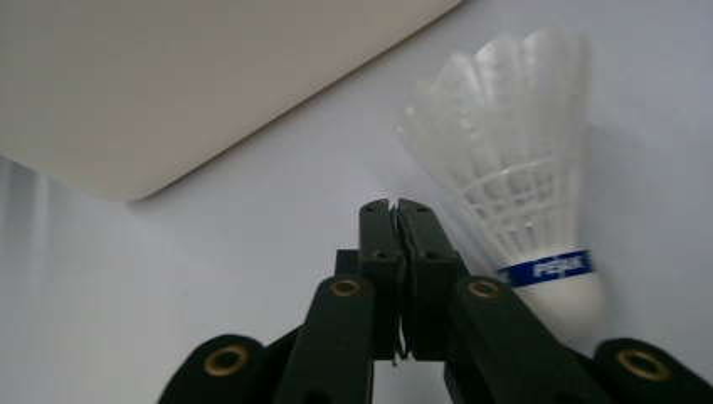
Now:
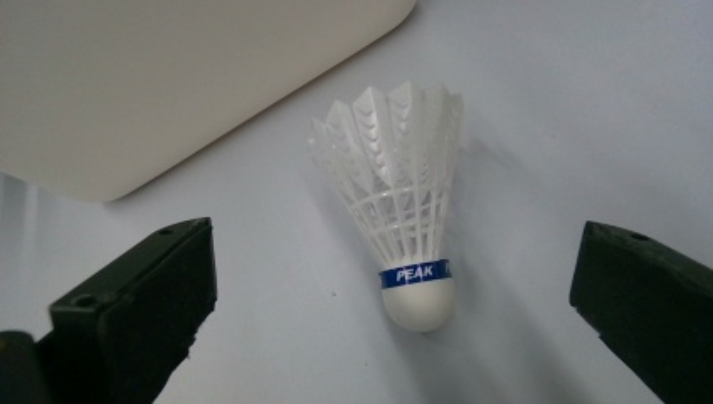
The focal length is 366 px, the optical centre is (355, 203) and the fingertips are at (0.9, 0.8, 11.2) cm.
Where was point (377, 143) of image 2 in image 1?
[508, 104]
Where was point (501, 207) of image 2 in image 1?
[626, 191]
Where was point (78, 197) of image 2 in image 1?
[100, 194]
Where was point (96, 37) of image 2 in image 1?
out of view
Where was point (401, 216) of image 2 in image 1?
[537, 195]
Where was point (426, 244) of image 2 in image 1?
[564, 231]
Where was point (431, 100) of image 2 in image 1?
[570, 48]
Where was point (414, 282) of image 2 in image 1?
[555, 278]
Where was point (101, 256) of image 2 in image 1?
[127, 262]
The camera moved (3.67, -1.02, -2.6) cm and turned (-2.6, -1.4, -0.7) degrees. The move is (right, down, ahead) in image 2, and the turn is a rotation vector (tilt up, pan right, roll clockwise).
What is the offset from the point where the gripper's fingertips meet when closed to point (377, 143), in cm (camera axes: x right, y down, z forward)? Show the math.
Match in image 1: (508, 104)
Lens distortion: small
Without the rotation = (508, 104) rotated by (2.6, 1.4, 0.7) degrees = (522, 87)
Disparity in x = 522 - 377 = 145 px
Pixels from centre = 522 - 355 = 167 px
Depth = (focal length × move right - pixels from centre × move ahead) / disparity = (366 × 3.67 - 167 × (-2.6)) / 145 = (1343.22 - (-434.2)) / 145 = 1777.42 / 145 = 12.3 cm
Right of the camera = (x - centre x) × depth / focal length = (377 - 355) × 12.3 / 366 = 0.7 cm
Down from the camera = (y - centre y) × depth / focal length = (143 - 203) × 12.3 / 366 = -2.0 cm
From the fingertips = (right, down, depth) - fingertips = (0.7, -2.0, 12.3) - (0.9, 0.8, 11.2) = (-0.2, -2.8, 1.1) cm
Between the fingers? no
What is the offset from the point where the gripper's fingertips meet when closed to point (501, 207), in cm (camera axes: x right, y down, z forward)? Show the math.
Match in image 1: (626, 191)
Lens distortion: small
Without the rotation = (626, 191) rotated by (2.6, 1.4, 0.7) degrees = (641, 177)
Disparity in x = 641 - 501 = 140 px
Pixels from centre = 641 - 355 = 286 px
Depth = (focal length × move right - pixels from centre × move ahead) / disparity = (366 × 3.67 - 286 × (-2.6)) / 140 = (1343.22 - (-743.6)) / 140 = 2086.82 / 140 = 14.9 cm
Right of the camera = (x - centre x) × depth / focal length = (501 - 355) × 14.9 / 366 = 5.9 cm
Down from the camera = (y - centre y) × depth / focal length = (207 - 203) × 14.9 / 366 = 0.2 cm
From the fingertips = (right, down, depth) - fingertips = (5.9, 0.2, 14.9) - (0.9, 0.8, 11.2) = (5.0, -0.6, 3.7) cm
Between the fingers? no
